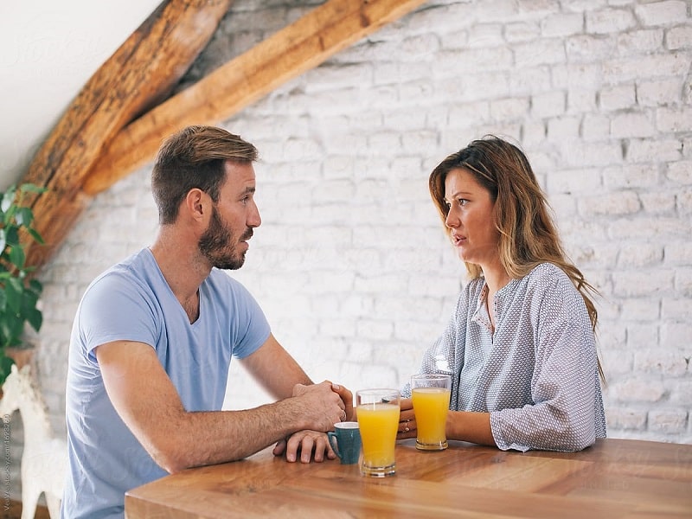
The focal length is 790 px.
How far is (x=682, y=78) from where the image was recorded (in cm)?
282

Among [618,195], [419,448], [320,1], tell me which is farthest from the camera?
[320,1]

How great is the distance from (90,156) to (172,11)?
787mm

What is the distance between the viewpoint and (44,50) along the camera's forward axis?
10.5 ft

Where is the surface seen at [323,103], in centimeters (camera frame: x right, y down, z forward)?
(-10, -70, 353)

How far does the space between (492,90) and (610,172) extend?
0.57 meters

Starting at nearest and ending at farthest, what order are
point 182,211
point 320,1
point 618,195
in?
1. point 182,211
2. point 618,195
3. point 320,1

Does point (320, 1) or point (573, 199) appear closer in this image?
point (573, 199)

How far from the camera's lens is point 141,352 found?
1646 mm

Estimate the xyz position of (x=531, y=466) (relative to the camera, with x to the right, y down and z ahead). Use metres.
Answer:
(0.35, 0.39, 1.49)

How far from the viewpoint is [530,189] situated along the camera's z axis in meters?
2.05

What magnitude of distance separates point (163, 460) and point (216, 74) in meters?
2.34

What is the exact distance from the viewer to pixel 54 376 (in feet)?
13.6

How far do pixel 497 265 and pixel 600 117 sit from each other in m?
1.17

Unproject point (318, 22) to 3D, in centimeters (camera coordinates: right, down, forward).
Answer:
(-11, -99, 330)

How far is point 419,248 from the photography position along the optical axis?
3.28m

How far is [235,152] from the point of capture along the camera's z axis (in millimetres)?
1986

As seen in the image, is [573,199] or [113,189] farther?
[113,189]

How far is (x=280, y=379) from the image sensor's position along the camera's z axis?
2.11 metres

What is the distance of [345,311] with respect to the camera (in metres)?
3.45

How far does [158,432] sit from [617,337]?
193 cm

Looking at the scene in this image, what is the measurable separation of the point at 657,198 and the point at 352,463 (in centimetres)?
183

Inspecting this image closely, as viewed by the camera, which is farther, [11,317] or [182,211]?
[11,317]
